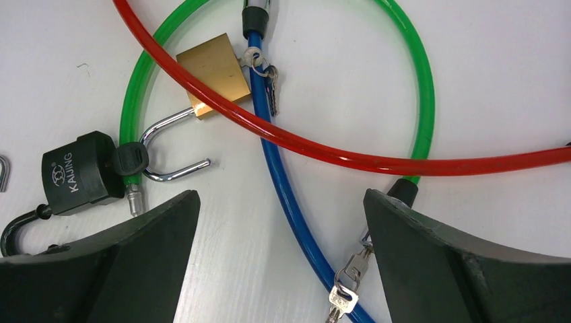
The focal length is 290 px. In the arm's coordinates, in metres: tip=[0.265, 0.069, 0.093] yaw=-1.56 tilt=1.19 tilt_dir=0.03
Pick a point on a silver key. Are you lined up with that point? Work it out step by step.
Silver key: at (343, 304)
Going straight down, the gripper lands at: (286, 214)
Offset right in the image ≈ 0.039 m
Offset up in the image ≈ -0.062 m
Image right, in the arm's axes = (cos(yaw), sin(yaw)) = (cos(-1.56), sin(-1.56)) = (0.011, -1.000)
Image up, in the arm's axes = (-sin(yaw), cos(yaw)) = (1.000, 0.011)
Move = offset right · image right + offset up · image up = 0.039 · (0.011, -1.000) + (-0.062) · (1.000, 0.011) = (-0.062, -0.040) m
New position = tip + move = (0.265, 0.069) + (-0.062, -0.040) = (0.203, 0.029) m
Length of the move = √((-0.062)² + (-0.040)²) = 0.074 m
Lined up (within 0.02 m)? 0.074 ≥ 0.02, so no
